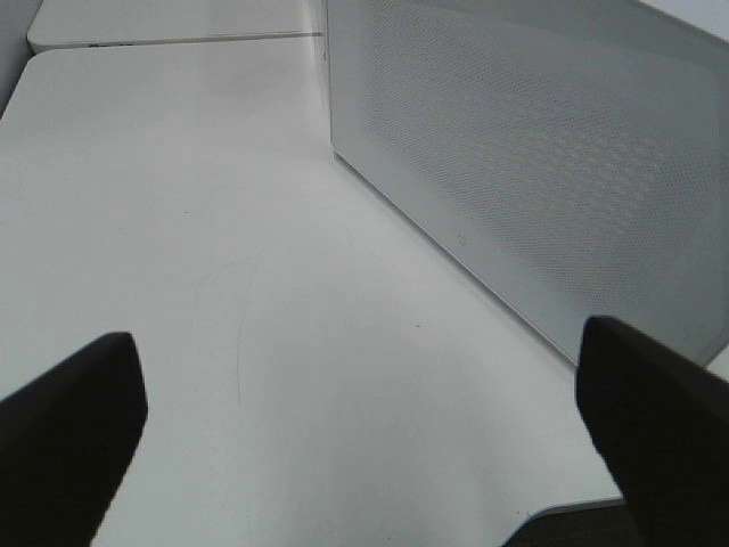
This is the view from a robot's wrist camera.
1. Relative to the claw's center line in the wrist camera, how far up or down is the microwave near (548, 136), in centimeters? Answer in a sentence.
According to the wrist camera, the microwave sits relative to the claw's center line at 1.8 centimeters up.
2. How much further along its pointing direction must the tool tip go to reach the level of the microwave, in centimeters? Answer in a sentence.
The fingertips would come level with the microwave after a forward move of 22.3 centimeters.
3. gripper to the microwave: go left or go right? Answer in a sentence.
In the photo, the microwave is found to the right of the gripper.
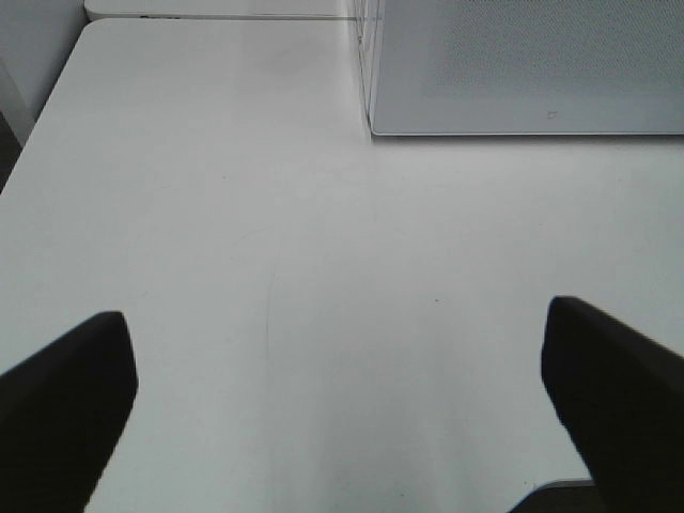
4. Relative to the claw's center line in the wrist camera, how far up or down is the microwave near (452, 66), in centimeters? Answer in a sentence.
According to the wrist camera, the microwave sits relative to the claw's center line at 4.2 centimeters up.
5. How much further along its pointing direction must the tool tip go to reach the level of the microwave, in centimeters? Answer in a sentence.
The fingertips would come level with the microwave after a forward move of 41.6 centimeters.
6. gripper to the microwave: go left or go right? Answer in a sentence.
In the photo, the microwave is found to the right of the gripper.
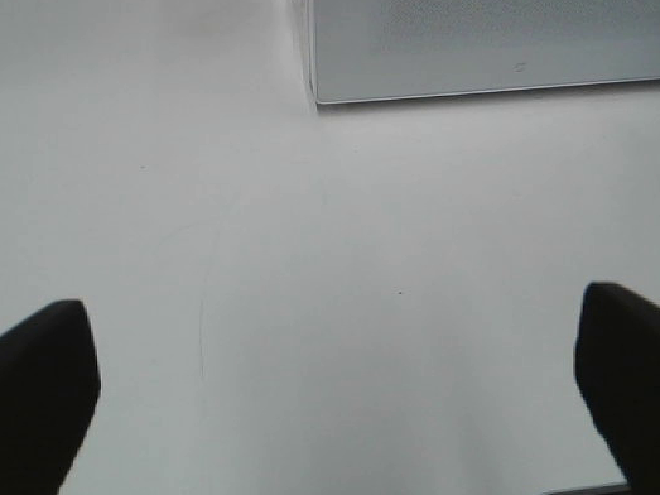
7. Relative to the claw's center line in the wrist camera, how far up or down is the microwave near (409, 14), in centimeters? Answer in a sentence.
According to the wrist camera, the microwave sits relative to the claw's center line at 4.0 centimeters up.
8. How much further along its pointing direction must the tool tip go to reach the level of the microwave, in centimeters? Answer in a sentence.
The fingertips would come level with the microwave after a forward move of 40.7 centimeters.
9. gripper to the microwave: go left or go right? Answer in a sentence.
In the photo, the microwave is found to the right of the gripper.
